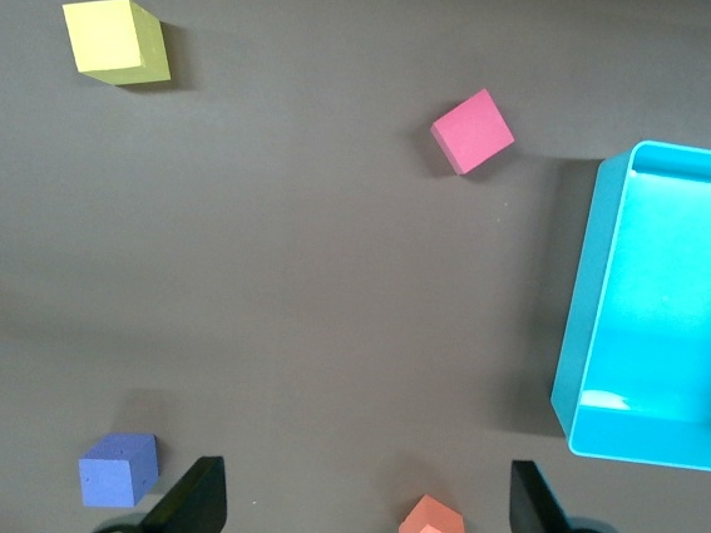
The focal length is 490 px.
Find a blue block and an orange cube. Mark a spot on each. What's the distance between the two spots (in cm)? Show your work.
Blue block: pixel (118, 470), depth ≈ 55.8 cm
Orange cube: pixel (433, 529), depth ≈ 57.1 cm
Offset in the image plane ≈ 37.3 cm
Depth offset = 57.1 − 55.8 = 1.3 cm
Total distance = √(offset in the image plane² + depth offset²) = √(37.3² + 1.3²) = 37.3 cm
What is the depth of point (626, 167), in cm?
46.0
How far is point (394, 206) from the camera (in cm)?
55.1
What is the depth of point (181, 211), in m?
0.551
